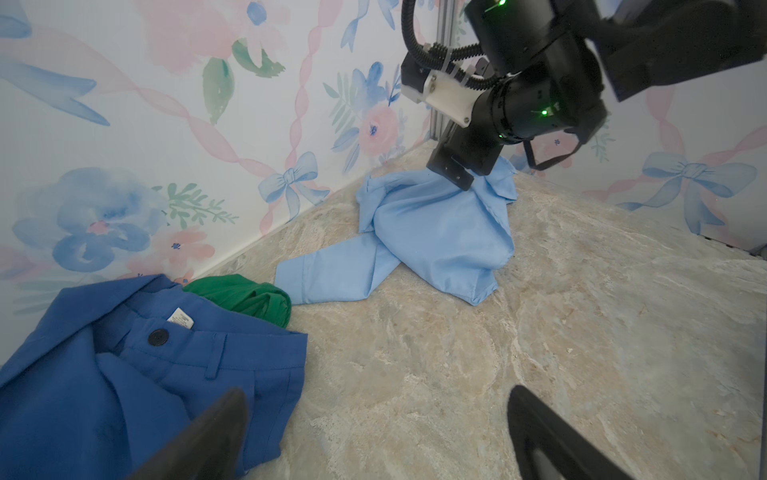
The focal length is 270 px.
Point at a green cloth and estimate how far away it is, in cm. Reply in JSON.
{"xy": [241, 295], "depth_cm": 38.4}
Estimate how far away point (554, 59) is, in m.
0.203
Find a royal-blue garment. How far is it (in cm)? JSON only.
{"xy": [105, 385], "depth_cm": 28.4}
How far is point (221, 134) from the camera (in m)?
0.454
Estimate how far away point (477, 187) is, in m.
0.496
